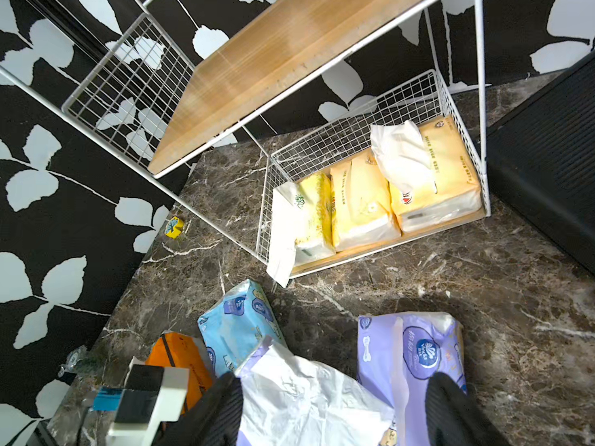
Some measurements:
To center the white tissue at (x=399, y=148) on the tool axis, the gripper moves 9 centimetres right and 2 centimetres up.
To bring the tool in line with the lavender tissue pack at (x=410, y=345), nudge it right.
The pale yellow pack at (x=440, y=202) sits 26 centimetres from the gripper's fingertips.
The fingertips would draw even with the lavender tissue pack at (x=410, y=345) after a forward move of 12 centimetres.
Depth-wise, along the approach, the white tissue at (x=399, y=148) lies in front of the fingers by 30 centimetres.
